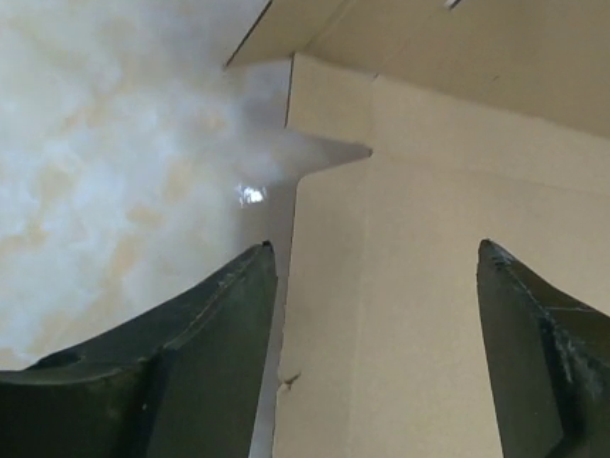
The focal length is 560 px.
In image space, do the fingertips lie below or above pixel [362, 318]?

Above.

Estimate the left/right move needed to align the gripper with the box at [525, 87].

Right: 0.06 m.

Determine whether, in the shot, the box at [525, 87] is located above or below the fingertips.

Above.

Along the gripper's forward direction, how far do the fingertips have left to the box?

0.10 m.

